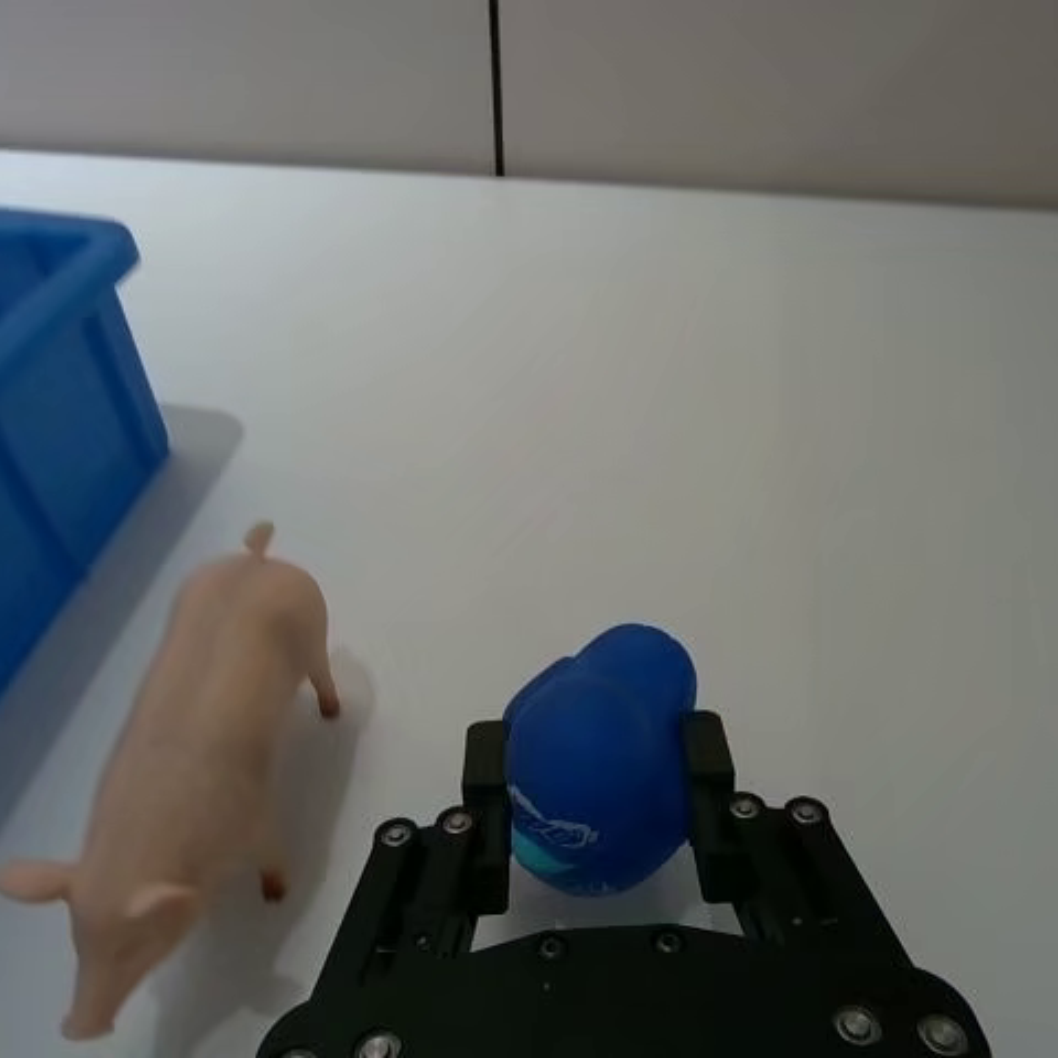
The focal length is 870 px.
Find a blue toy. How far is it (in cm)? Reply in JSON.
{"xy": [600, 699], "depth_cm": 16.1}
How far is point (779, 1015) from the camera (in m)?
0.098
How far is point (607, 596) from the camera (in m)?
0.238
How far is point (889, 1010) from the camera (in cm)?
9.9
